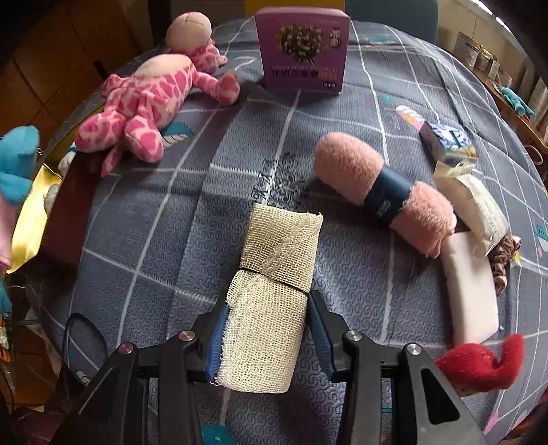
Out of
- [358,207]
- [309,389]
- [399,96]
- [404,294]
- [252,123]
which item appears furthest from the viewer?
[399,96]

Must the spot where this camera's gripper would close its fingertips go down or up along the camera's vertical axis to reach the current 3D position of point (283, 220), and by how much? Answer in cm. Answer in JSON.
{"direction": "up", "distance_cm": 4.7}

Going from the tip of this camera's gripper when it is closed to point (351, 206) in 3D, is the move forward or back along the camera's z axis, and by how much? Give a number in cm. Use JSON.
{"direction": "forward", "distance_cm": 2.7}

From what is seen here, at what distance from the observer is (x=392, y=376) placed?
63 mm

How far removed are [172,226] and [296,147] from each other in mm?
130

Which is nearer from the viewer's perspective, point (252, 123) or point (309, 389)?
point (309, 389)

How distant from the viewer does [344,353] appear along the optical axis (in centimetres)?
7.0

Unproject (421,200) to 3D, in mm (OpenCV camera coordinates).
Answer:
(104, -26, 115)

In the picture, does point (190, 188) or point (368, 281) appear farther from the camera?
point (190, 188)

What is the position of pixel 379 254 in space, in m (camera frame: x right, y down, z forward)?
(0.081, 0.011, 0.139)

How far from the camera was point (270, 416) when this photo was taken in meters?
0.102

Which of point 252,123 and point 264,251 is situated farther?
point 252,123

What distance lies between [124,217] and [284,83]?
0.807 ft

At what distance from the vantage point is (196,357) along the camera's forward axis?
0.220 feet

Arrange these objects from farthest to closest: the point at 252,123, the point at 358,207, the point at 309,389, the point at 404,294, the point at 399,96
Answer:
the point at 399,96 → the point at 252,123 → the point at 358,207 → the point at 404,294 → the point at 309,389

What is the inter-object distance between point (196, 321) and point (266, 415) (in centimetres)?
8.6

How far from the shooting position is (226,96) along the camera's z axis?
201mm

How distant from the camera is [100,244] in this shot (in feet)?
0.538

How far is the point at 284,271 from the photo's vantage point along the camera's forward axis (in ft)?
0.362

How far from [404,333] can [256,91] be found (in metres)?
0.288

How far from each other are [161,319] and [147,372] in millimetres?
80

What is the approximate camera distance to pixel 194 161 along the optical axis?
0.186 metres

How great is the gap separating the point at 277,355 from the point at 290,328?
0.016 m

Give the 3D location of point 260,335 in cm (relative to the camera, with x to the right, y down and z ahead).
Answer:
(-0.4, 4.7, 9.4)

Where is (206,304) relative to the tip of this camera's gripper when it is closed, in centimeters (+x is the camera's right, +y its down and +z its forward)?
(-4.4, 0.8, 0.5)

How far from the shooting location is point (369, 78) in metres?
0.236

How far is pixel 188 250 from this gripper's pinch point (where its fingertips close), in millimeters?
71
